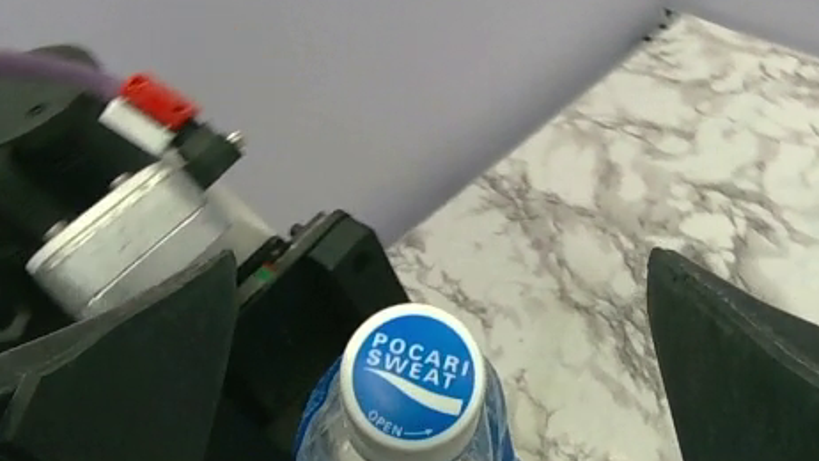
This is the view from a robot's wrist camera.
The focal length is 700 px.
Is the round blue-white cap within a radius of 5cm around the gripper fingertips? Format: JSON
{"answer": true}
